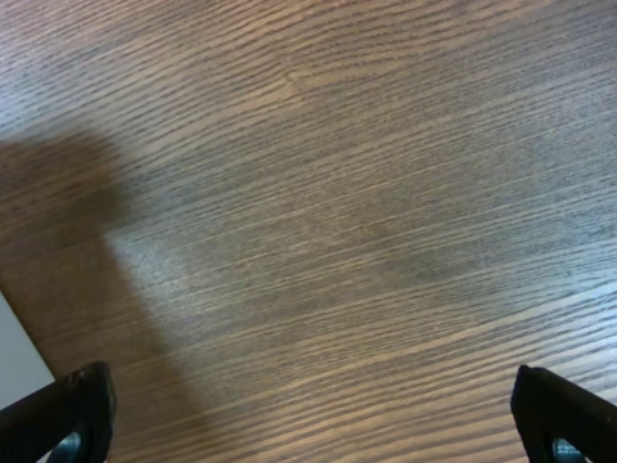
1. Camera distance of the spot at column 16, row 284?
Approximately 0.204 meters.
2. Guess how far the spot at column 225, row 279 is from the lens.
It's roughly 0.194 meters from the lens.
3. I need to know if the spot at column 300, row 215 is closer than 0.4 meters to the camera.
Yes.
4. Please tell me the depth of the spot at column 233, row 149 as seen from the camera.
Approximately 0.181 meters.
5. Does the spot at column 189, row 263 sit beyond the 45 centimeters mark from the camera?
No.
